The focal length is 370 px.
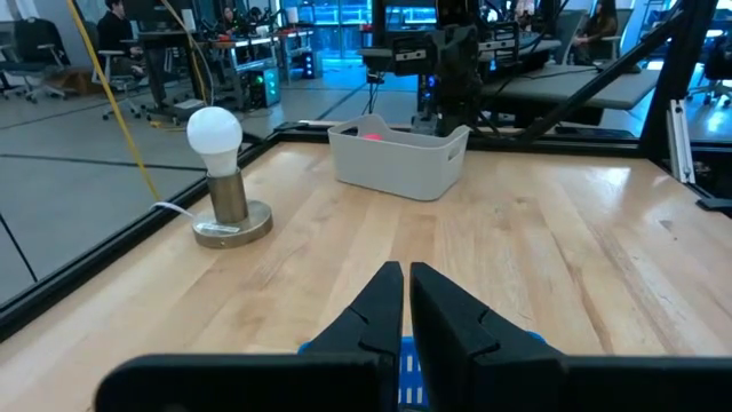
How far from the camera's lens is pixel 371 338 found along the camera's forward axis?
6.3cm

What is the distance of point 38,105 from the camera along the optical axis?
5094 mm

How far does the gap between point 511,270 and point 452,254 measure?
0.065m

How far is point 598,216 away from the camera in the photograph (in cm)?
49.1

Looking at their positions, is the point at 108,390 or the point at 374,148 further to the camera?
the point at 374,148

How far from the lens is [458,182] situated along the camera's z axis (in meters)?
0.602

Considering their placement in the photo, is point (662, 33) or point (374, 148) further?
point (662, 33)

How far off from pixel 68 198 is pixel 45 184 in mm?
421

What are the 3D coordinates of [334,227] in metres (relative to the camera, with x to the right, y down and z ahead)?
(-0.044, 0.022, 0.478)

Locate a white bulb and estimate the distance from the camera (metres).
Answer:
(214, 129), 0.402 metres

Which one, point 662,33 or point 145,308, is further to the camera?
point 662,33

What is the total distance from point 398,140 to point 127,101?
16.960ft

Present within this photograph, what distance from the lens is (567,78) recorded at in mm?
1079

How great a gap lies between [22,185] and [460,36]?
11.473 feet

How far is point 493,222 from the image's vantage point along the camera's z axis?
484 millimetres

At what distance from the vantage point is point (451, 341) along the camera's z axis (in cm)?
6.8

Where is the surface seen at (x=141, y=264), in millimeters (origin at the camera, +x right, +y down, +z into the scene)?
(-254, 62, 410)

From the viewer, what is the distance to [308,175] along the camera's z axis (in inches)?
25.05
